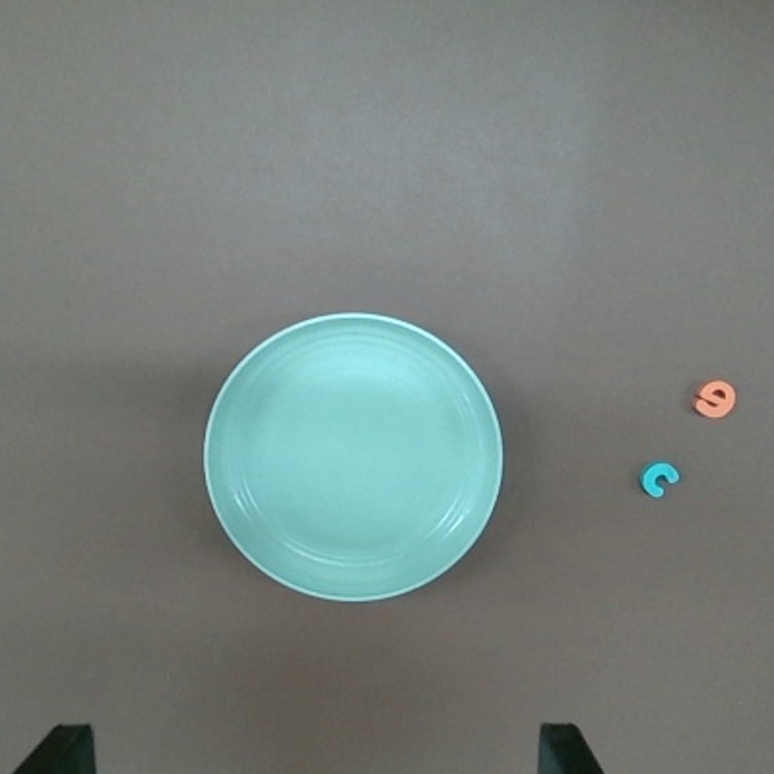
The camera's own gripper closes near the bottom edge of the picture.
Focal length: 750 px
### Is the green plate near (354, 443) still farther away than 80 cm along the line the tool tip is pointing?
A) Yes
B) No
B)

